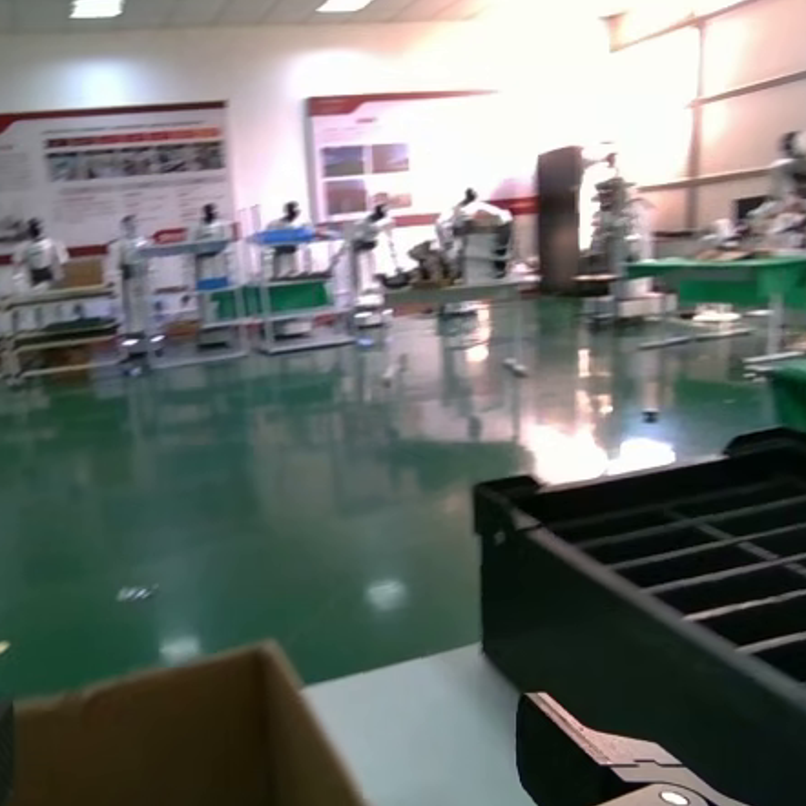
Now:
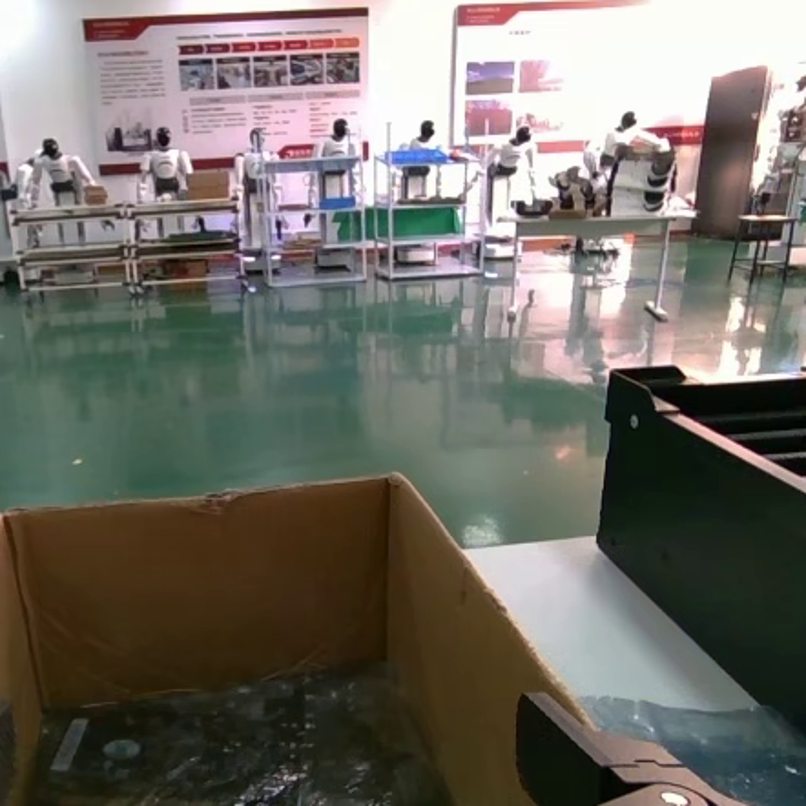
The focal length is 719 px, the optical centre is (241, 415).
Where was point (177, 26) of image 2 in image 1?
[42, 121]
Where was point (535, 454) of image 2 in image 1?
[425, 513]
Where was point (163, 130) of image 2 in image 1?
[34, 220]
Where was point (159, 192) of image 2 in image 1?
[35, 281]
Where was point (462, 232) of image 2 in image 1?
[333, 303]
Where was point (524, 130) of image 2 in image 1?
[380, 207]
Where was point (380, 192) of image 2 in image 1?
[252, 270]
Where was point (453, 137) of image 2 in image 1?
[316, 216]
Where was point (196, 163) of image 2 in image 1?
[70, 251]
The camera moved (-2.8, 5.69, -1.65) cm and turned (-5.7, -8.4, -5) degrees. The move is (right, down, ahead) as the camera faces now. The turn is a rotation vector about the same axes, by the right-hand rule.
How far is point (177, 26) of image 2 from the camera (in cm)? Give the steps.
In image 1: (42, 121)
Lens distortion: small
Corrected for the turn = (42, 121) rotated by (5.7, 8.4, 5) degrees = (175, 31)
Disparity in y = 31 − 26 = 5 px, too small to triangulate
Depth by eye ≈ 637.4 cm
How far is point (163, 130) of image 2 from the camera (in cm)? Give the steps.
In image 1: (34, 220)
Lens distortion: small
Corrected for the turn = (34, 220) rotated by (5.7, 8.4, 5) degrees = (160, 135)
Disparity in y = 135 − 130 = 5 px, too small to triangulate
Depth by eye ≈ 664.3 cm
